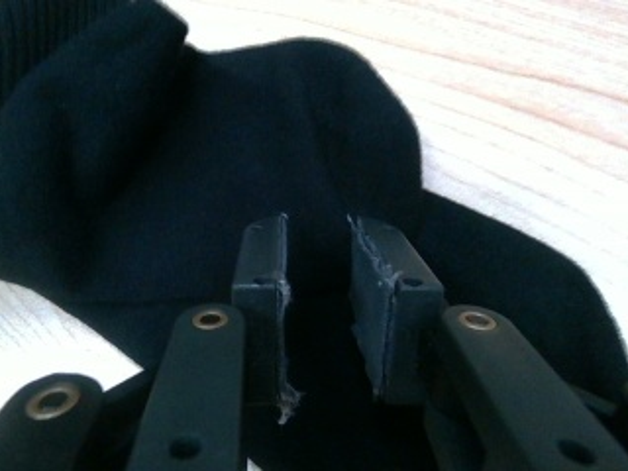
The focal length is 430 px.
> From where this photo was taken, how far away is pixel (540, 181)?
12.5 cm
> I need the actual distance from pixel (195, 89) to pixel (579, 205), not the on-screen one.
11.5 cm
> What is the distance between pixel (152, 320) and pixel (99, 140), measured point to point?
5.0 cm
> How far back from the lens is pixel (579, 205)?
12.2 cm
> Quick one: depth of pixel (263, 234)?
9.1 cm
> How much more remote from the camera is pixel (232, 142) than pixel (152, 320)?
2.0 cm
